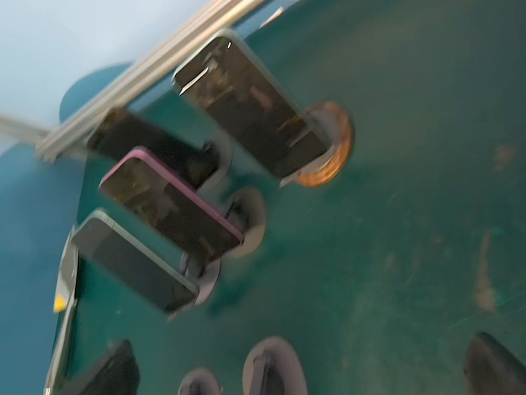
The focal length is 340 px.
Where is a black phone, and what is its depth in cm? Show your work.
Location: (225, 80)
Edges: (197, 52), (300, 168)
Span in pixels = sqrt((300 - 197)^2 + (168 - 52)^2) = 155 px
True span: about 14.2 cm
Distance = focal length * true span / span in pixels = 340 * 14.2 / 155 = 31.1 cm
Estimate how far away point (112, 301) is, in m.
0.590
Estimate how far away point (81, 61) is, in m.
0.606
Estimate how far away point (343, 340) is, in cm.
32.0
